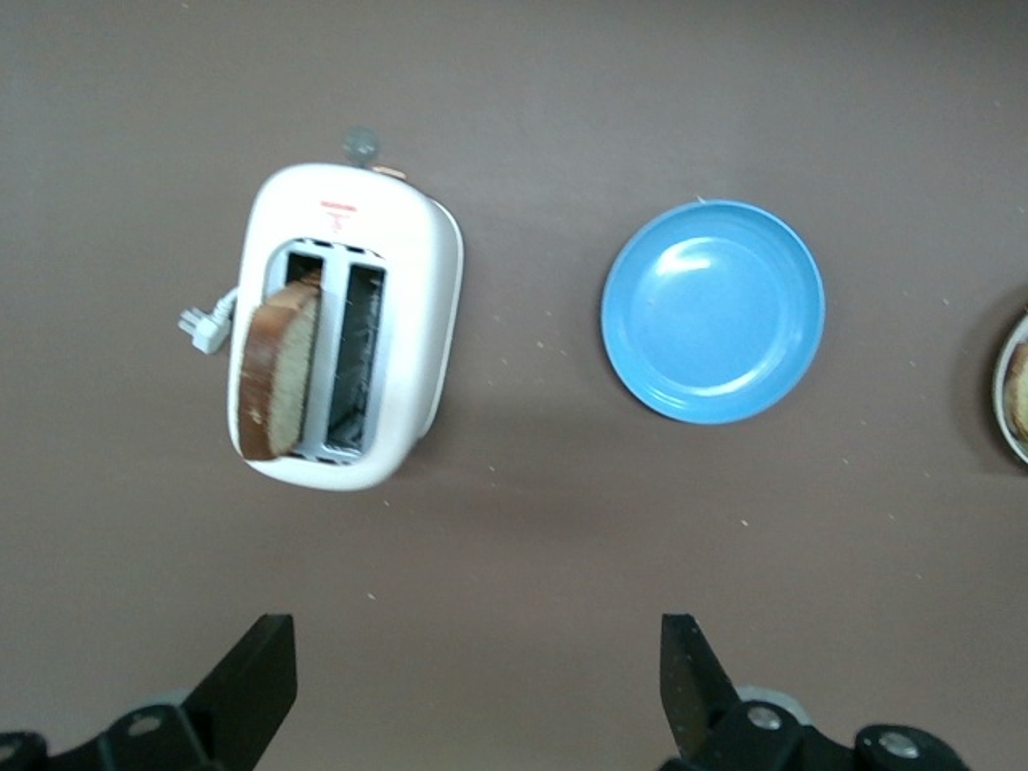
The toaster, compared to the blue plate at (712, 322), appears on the left side in the image.
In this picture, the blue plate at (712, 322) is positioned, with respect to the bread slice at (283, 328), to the right.
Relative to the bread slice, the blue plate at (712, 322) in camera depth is farther.
